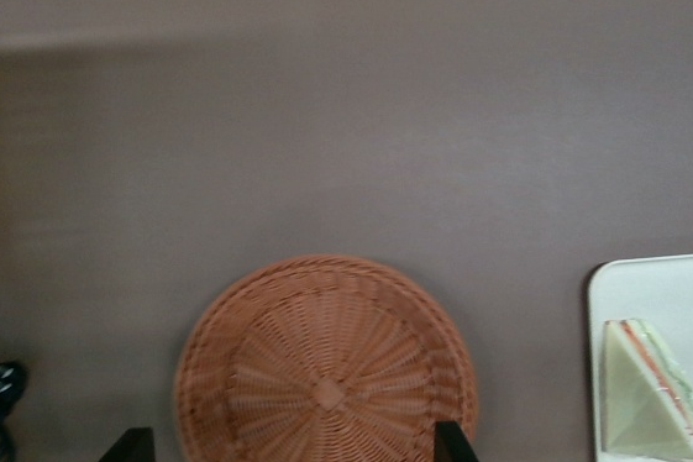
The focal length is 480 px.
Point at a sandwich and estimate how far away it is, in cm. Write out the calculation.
Position in the image: (662, 392)
Edge pixels: (663, 344), (663, 460)
Apparent size = 460 - 344 = 116 px
Real size ≈ 12.0 cm
Distance from the camera = focal length × real size / apparent size = 480 × 12.0 / 116 = 49.7 cm
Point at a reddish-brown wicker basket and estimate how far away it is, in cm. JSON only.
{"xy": [326, 395], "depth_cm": 50.6}
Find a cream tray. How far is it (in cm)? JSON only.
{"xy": [692, 297], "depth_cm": 51.6}
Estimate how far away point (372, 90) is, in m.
0.50
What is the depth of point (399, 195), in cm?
50.8
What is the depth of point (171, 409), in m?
0.52
